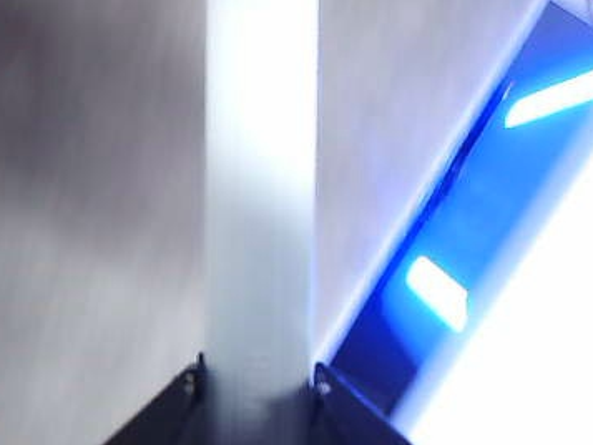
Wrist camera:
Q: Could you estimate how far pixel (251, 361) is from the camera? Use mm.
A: 113 millimeters from the camera.
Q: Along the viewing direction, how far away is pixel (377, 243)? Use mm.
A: I'd estimate 239 millimeters.
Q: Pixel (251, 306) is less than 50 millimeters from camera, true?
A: Nope
